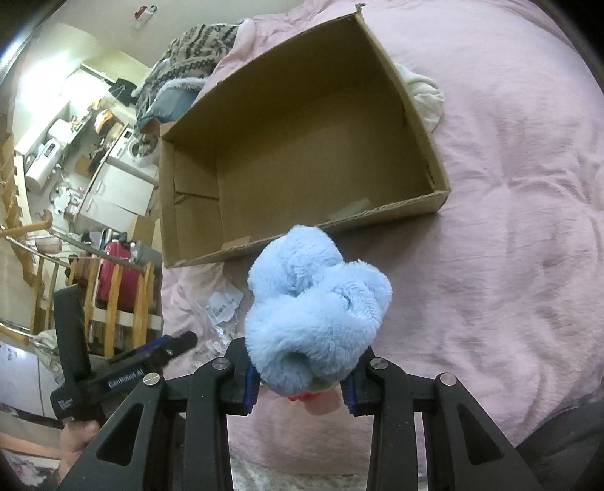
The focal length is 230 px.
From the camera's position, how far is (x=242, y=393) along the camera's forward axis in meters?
0.068

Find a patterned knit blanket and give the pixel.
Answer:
(196, 45)

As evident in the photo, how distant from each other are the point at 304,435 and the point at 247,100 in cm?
34.8

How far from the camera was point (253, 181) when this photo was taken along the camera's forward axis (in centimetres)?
29.5

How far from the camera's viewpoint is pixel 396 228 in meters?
0.193

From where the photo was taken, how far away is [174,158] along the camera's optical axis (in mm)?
262

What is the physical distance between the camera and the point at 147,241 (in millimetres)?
1876

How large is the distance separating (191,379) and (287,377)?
3.4 cm

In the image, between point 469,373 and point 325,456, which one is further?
point 325,456

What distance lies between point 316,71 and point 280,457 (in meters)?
0.384

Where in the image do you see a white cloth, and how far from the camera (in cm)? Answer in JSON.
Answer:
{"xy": [425, 94], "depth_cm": 18.0}

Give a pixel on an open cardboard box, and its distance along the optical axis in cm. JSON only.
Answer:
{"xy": [381, 212], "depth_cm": 13.0}

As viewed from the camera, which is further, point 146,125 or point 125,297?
point 125,297

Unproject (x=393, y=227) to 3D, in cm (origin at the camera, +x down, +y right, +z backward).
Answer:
(-3.1, 8.4, -19.5)

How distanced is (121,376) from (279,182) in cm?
26.5

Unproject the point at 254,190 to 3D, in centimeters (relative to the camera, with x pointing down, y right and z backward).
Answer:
(-9.4, -6.1, -29.4)

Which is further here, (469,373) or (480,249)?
(480,249)

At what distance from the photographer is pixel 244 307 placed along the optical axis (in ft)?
0.864

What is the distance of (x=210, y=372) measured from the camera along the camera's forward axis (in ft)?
0.237

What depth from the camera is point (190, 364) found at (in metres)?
0.293
